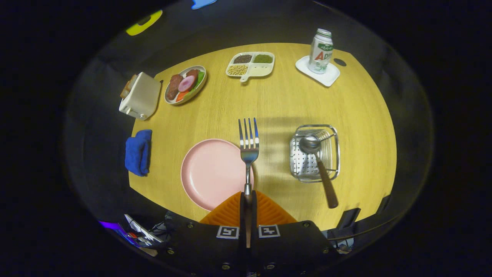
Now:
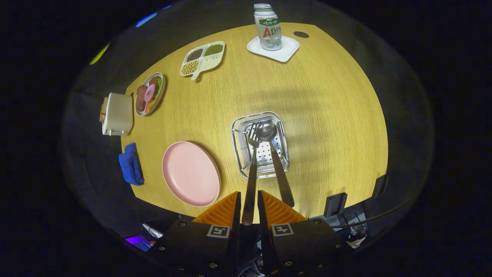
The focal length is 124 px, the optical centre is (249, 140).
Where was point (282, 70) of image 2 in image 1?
[325, 93]
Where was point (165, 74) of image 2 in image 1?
[207, 69]
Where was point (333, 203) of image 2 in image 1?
[347, 217]
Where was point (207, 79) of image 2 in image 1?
[254, 85]
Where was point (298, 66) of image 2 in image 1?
[337, 93]
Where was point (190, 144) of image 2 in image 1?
[228, 144]
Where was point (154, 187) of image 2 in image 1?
[158, 182]
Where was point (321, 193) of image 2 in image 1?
[341, 207]
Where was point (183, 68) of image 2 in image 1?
[229, 68]
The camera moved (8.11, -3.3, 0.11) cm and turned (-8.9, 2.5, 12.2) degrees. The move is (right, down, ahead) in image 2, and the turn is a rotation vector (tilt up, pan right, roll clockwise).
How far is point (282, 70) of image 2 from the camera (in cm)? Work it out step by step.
In image 1: (325, 93)
Lens distortion: too large to triangulate
Depth by eye ≈ 26.3 cm
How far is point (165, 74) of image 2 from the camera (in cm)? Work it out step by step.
In image 1: (207, 69)
Lens distortion: too large to triangulate
Depth by eye ≈ 35.5 cm
